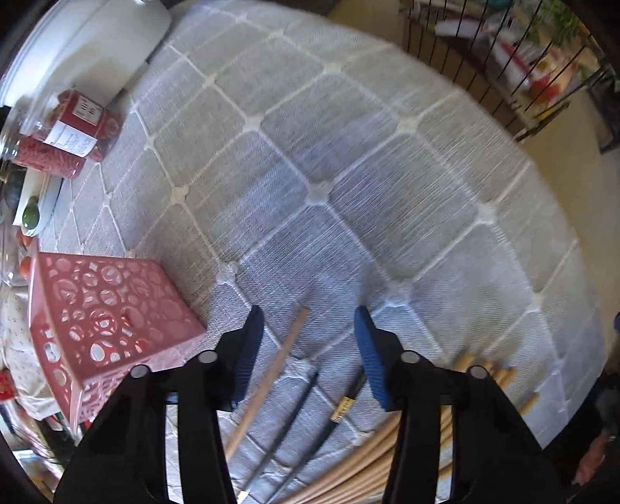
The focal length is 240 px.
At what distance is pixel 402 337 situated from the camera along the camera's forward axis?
0.122m

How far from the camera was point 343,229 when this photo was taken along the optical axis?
0.425 feet

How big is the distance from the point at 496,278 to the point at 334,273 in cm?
10.0

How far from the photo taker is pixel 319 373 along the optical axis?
0.129 m

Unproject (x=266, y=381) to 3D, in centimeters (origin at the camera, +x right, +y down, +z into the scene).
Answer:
(-2.8, 8.1, 13.4)

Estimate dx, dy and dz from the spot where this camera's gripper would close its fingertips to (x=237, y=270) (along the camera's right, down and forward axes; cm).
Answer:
(-4.3, -2.5, 0.9)

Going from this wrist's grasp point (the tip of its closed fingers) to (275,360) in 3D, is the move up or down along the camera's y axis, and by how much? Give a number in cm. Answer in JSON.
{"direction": "down", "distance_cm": 3.0}

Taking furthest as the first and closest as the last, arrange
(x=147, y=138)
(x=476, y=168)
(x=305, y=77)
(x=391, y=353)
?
(x=147, y=138), (x=305, y=77), (x=476, y=168), (x=391, y=353)

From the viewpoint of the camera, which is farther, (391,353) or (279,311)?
(279,311)

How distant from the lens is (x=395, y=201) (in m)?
0.125

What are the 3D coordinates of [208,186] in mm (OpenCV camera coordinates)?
(-67, -45, 145)

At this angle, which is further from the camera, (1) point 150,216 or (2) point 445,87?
(1) point 150,216

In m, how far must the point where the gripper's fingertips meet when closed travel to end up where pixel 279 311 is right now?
0.018

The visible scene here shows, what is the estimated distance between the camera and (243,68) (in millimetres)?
144

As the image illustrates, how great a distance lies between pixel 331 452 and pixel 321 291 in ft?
0.391

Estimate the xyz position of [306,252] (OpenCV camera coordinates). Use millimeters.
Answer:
(-2, 0, 133)

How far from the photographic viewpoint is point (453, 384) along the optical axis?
61 millimetres

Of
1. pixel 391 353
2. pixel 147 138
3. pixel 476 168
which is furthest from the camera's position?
pixel 147 138

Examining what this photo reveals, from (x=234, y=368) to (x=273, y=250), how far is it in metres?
0.076

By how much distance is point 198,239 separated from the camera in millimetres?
145

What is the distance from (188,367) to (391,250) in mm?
111

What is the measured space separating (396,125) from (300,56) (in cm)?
9.5

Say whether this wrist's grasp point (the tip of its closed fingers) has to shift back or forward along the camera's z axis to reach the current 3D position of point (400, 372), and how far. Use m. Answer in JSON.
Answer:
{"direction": "back", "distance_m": 0.061}

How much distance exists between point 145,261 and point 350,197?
0.142 metres

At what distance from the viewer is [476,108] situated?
11.5 cm

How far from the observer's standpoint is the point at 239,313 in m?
0.139
